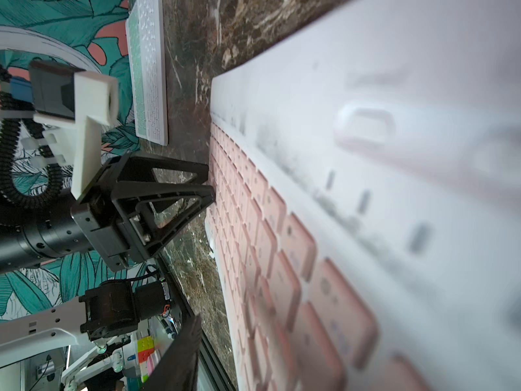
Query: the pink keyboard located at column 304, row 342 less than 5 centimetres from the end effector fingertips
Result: Yes
